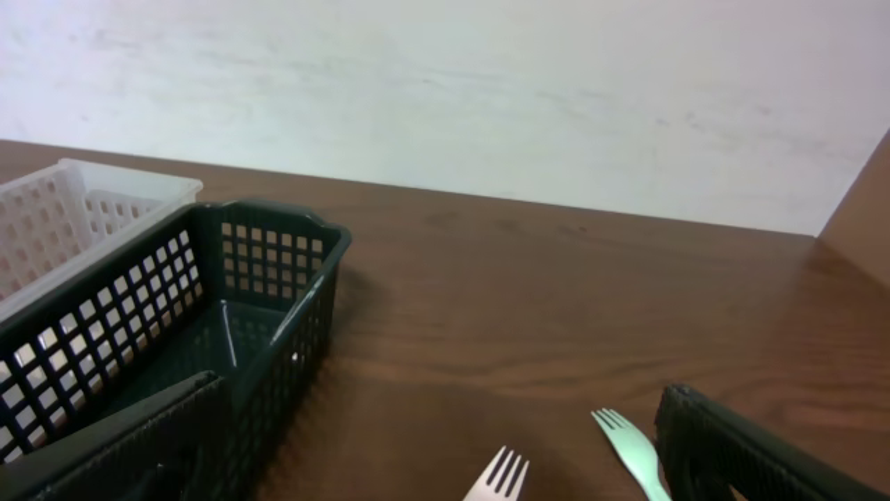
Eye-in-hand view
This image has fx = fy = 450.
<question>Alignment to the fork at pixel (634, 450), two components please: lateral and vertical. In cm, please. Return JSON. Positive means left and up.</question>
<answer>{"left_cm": -12, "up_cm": -17}</answer>
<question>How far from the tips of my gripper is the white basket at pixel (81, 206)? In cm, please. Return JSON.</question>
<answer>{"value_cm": 39}</answer>
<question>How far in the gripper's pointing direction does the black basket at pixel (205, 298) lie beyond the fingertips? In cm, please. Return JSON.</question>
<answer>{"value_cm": 23}</answer>
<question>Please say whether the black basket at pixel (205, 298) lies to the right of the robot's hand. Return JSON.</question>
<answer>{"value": false}</answer>
